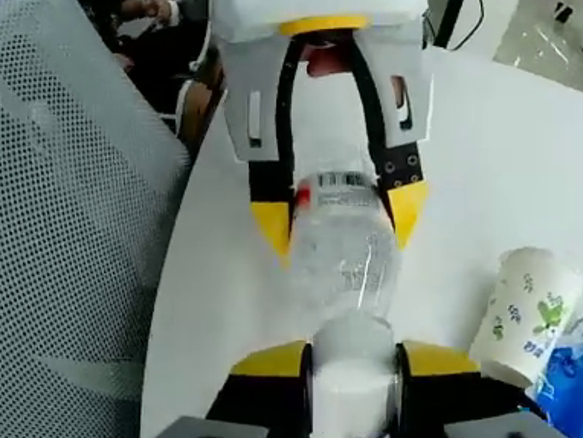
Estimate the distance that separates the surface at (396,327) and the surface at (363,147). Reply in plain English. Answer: Around 16.6 cm, point to point.
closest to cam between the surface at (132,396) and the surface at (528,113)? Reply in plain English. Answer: I'd say the surface at (132,396).
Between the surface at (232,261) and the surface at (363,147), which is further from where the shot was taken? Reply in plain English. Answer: The surface at (363,147), by depth.
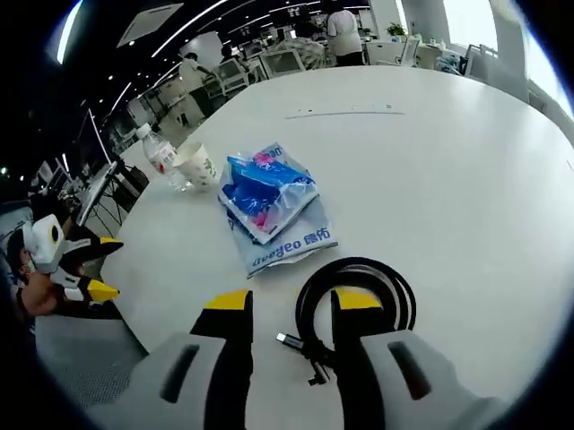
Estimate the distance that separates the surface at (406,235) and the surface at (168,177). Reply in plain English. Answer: Around 42.6 cm, point to point.
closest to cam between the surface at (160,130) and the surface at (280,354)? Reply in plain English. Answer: I'd say the surface at (280,354).
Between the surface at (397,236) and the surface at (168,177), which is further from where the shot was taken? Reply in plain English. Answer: The surface at (168,177), by depth.
